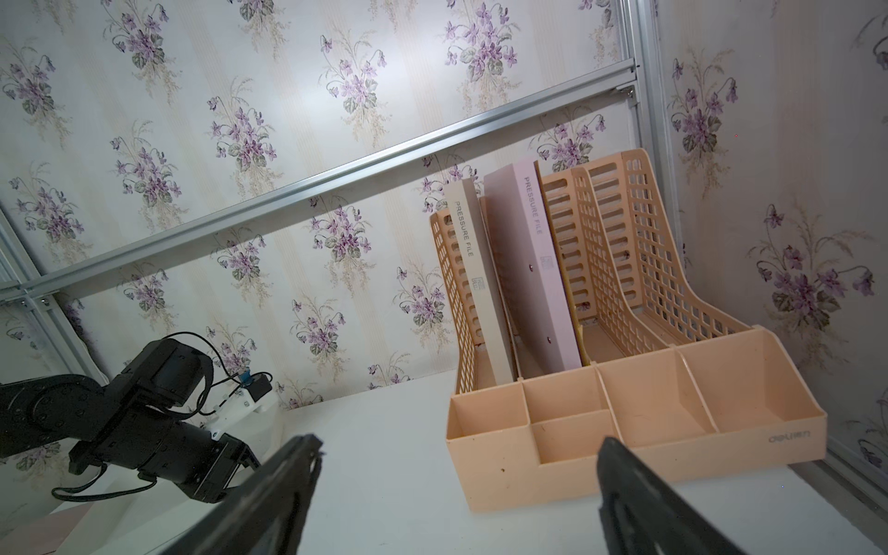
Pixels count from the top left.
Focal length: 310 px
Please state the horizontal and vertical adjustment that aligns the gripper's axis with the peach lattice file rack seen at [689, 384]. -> 23.4 centimeters right, then 13.6 centimeters down
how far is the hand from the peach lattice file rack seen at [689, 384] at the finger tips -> 31.8 centimeters
